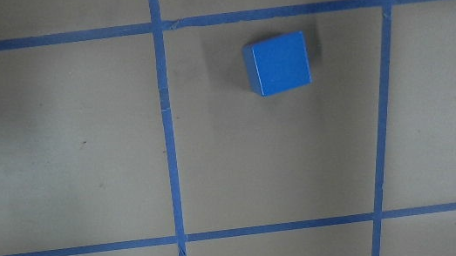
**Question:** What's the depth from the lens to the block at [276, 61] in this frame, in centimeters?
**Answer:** Around 38.1 centimeters.

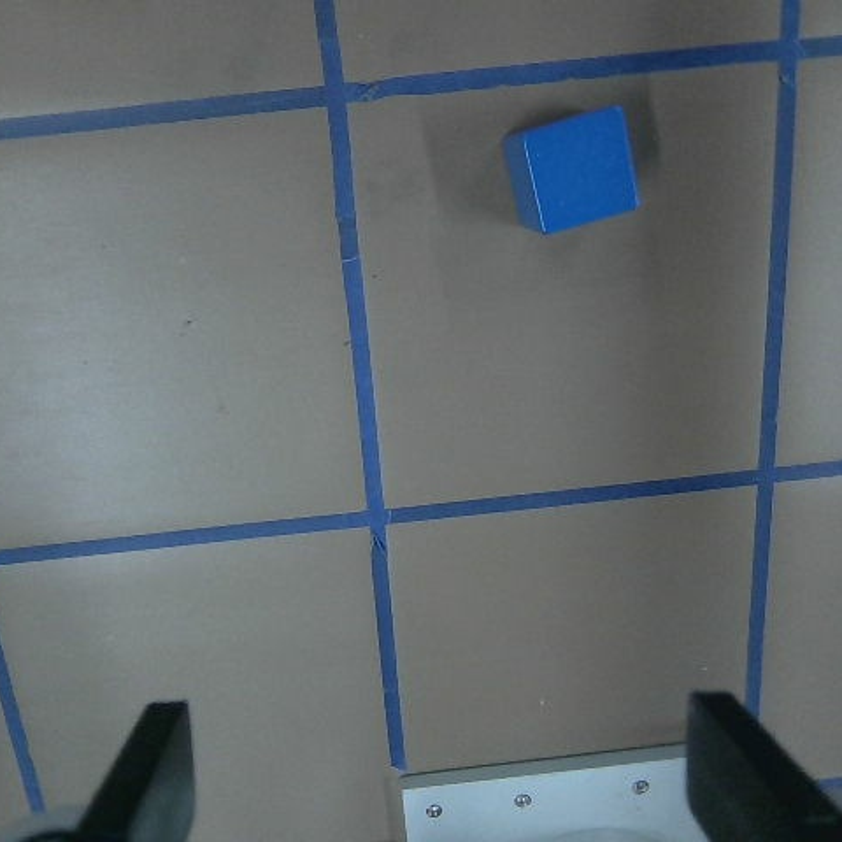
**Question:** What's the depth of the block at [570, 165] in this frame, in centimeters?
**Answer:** Around 39.0 centimeters.

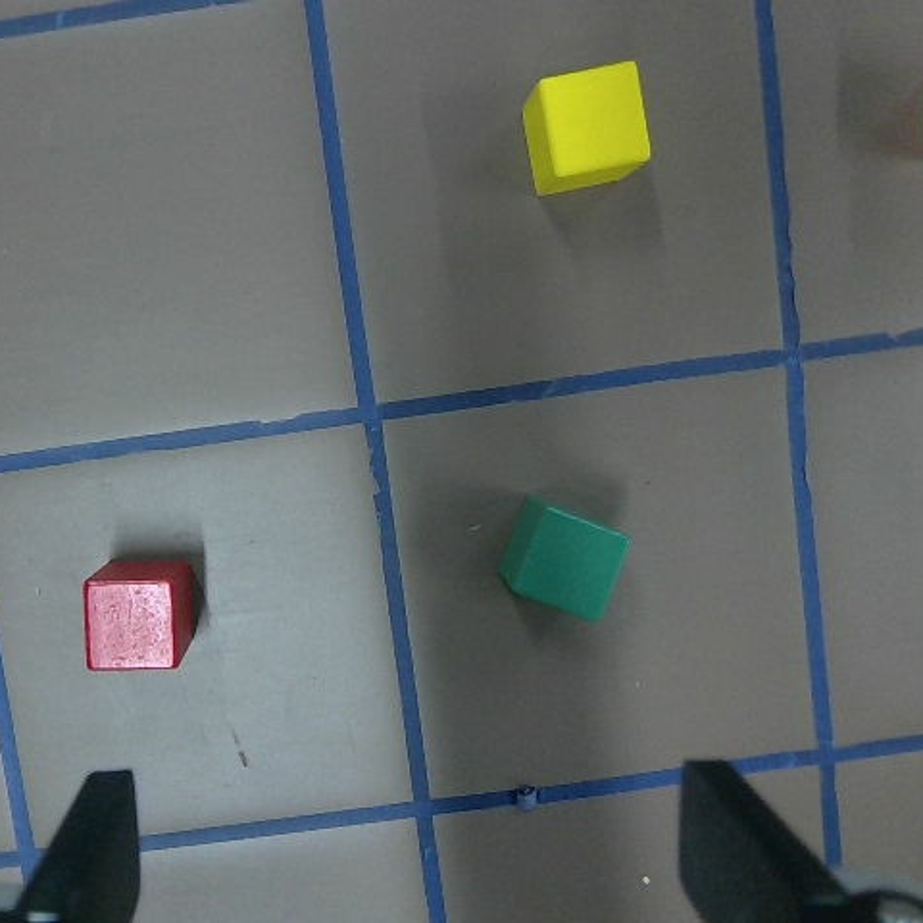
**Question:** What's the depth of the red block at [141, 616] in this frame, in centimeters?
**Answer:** Around 47.4 centimeters.

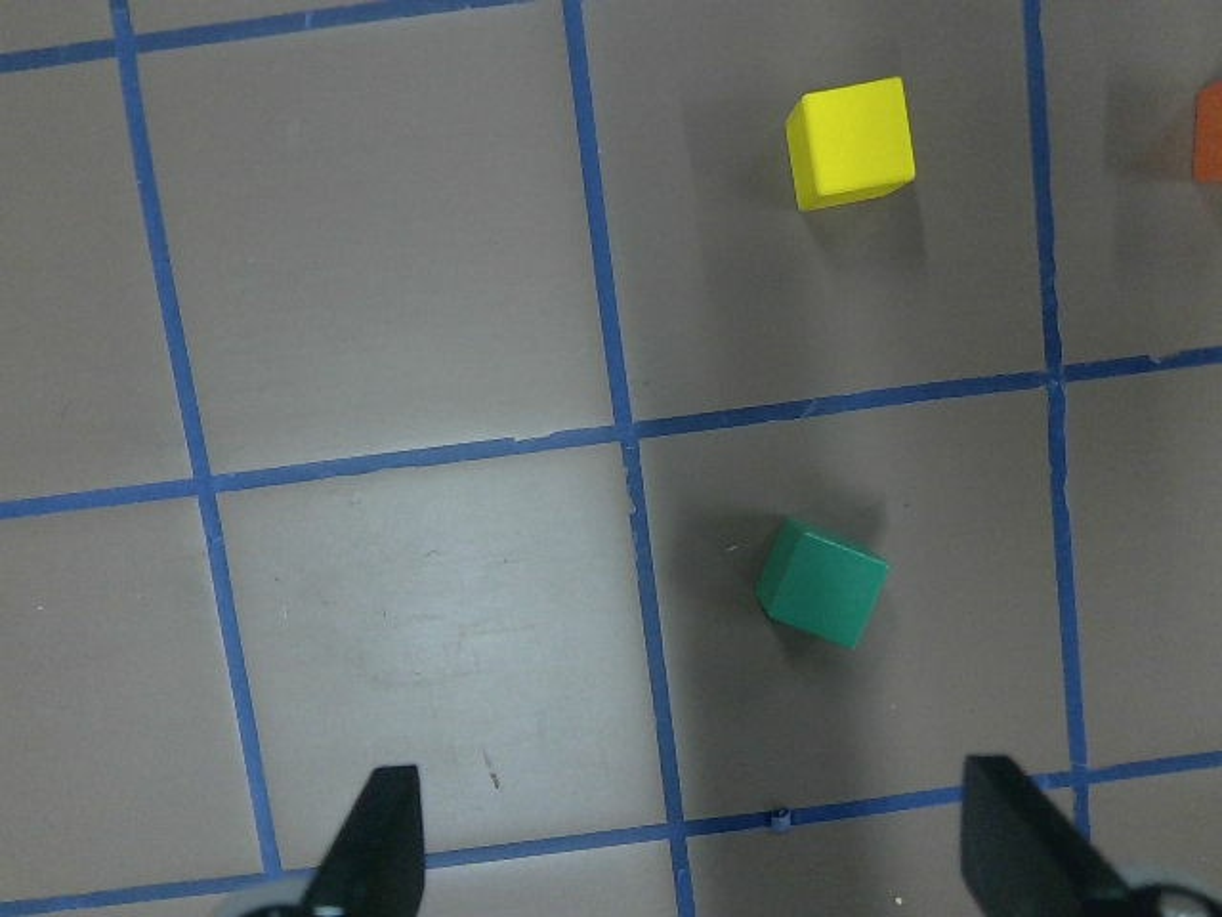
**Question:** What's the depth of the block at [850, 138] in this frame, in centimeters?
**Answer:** Around 43.0 centimeters.

